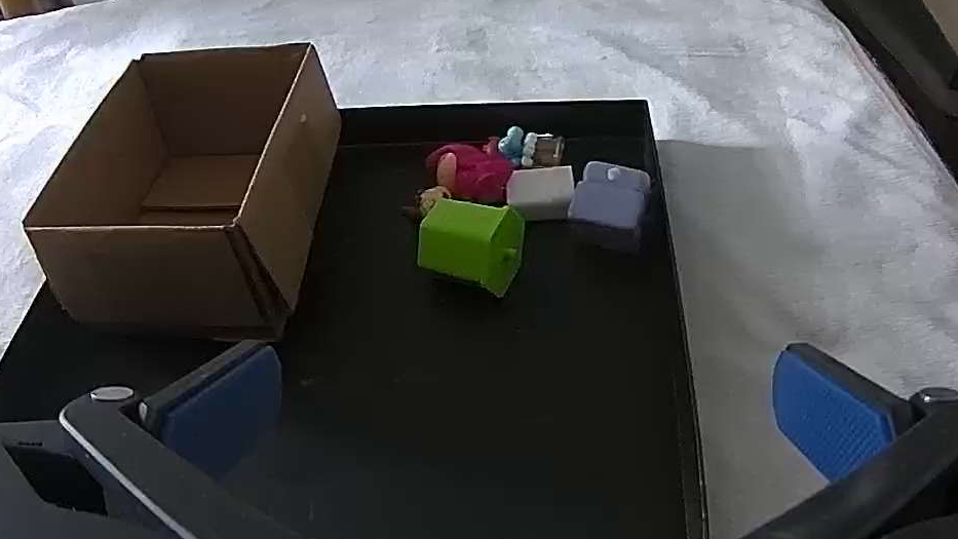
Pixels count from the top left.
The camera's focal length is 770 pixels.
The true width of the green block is 63 mm.
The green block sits 441 mm from the camera.
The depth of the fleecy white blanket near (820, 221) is 491 mm.
